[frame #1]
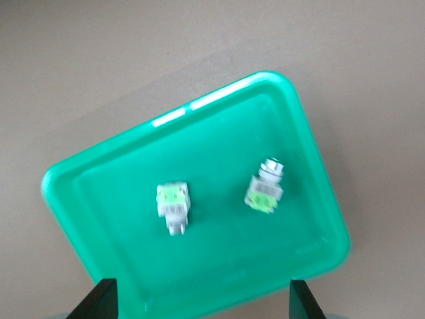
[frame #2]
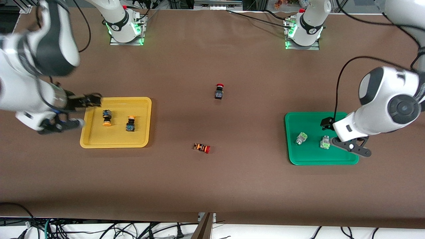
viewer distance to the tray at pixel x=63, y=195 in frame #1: 37 cm
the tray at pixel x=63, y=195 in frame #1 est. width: 33 cm
